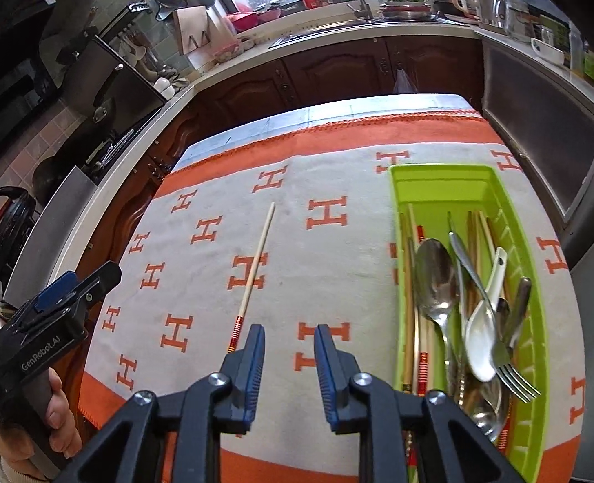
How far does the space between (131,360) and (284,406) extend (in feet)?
0.733

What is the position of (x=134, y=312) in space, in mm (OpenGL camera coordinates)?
(-239, -99, -298)

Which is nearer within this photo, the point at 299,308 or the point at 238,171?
the point at 299,308

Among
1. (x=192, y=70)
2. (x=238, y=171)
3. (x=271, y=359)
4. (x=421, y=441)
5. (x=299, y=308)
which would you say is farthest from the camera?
(x=192, y=70)

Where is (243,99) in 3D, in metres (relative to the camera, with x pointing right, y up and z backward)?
(-0.198, 0.556, -0.838)

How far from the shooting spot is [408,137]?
1.045ft

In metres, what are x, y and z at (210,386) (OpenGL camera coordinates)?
(-0.028, -0.046, -0.067)

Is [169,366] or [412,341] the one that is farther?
[169,366]

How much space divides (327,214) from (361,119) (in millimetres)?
223

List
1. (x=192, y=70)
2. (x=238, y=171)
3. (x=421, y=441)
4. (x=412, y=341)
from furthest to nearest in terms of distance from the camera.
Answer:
(x=192, y=70) → (x=238, y=171) → (x=412, y=341) → (x=421, y=441)

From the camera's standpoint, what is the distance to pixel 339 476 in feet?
0.402

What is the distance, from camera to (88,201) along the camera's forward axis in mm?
438

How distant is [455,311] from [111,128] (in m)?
0.991

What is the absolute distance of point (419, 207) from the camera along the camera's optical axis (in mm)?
241

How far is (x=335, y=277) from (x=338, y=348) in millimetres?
67

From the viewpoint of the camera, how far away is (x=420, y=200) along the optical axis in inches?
9.59

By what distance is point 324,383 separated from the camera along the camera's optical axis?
8.4 centimetres

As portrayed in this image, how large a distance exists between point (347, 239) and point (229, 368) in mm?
193

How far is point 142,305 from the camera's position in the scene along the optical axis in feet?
0.981

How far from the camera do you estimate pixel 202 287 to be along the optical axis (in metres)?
0.279

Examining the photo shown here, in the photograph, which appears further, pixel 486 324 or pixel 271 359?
pixel 271 359

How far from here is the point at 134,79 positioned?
612mm

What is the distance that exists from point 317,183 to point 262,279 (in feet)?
0.469
